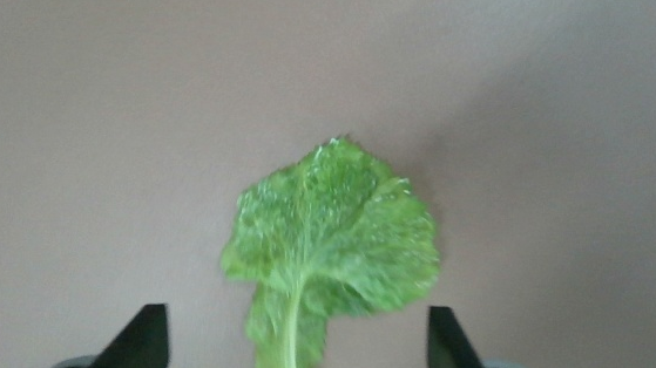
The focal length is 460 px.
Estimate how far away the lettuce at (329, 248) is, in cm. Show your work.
Actual size: about 13.9 cm
Endpoints: (249, 337), (395, 176)
Apparent size = sqrt((395 - 249)^2 + (337 - 176)^2) = 217 px
Distance from the camera = focal length * actual size / apparent size = 460 * 13.9 / 217 = 29.5 cm
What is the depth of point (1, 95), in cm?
30.4
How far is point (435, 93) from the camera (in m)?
0.28
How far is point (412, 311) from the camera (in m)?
0.29
